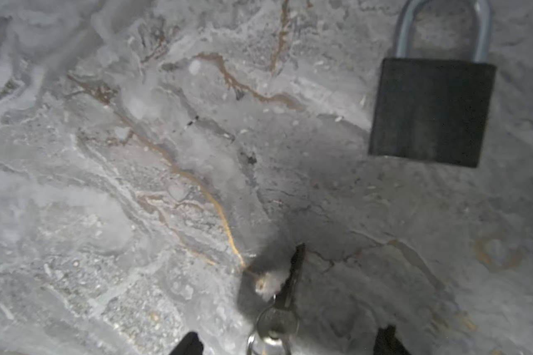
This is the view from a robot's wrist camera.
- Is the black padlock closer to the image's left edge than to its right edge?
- No
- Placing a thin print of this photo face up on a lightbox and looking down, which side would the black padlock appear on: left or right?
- Right
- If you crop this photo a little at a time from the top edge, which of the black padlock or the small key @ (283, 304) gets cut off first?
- The black padlock
